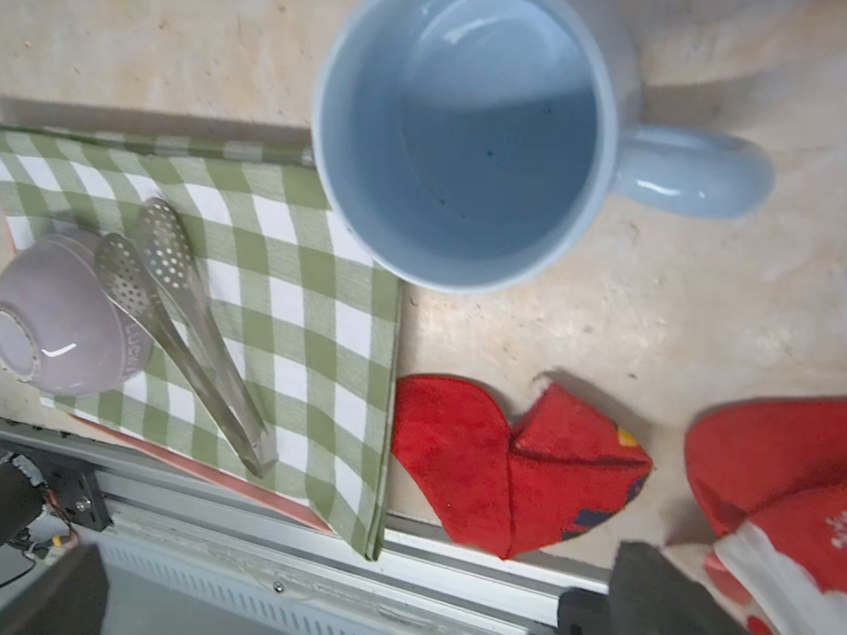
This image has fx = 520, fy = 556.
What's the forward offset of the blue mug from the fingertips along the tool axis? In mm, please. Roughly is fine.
159

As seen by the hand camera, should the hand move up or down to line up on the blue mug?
up

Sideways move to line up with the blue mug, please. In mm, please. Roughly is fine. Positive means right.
47

